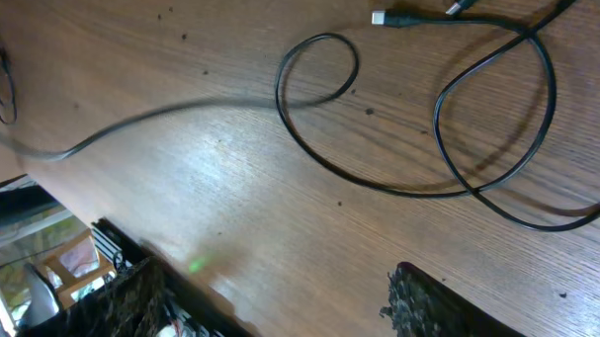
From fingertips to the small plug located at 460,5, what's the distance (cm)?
17.8 centimeters

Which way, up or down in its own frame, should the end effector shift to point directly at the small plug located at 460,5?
up

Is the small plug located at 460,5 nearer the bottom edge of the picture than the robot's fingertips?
no

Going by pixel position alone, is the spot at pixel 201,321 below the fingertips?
yes

